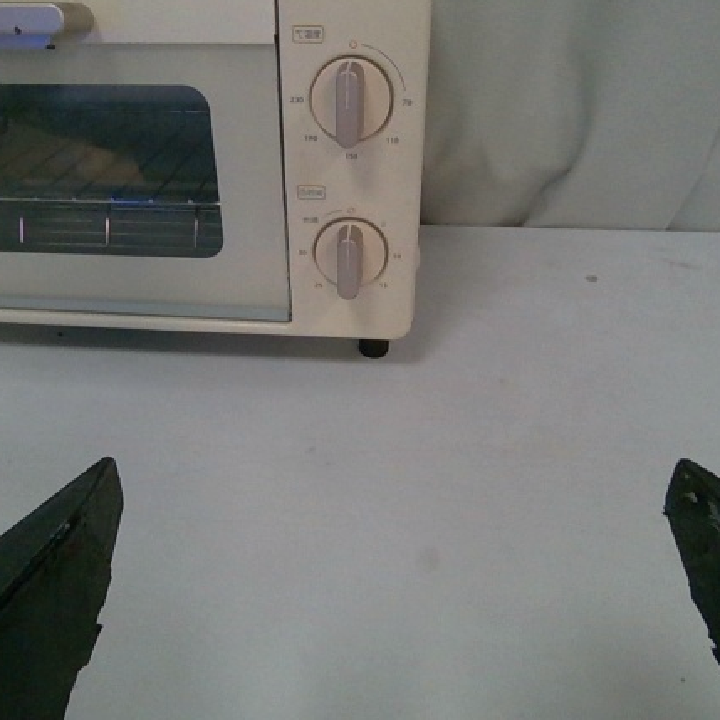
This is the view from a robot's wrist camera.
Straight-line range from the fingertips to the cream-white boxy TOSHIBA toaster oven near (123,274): two hundred eighty-four millimetres.
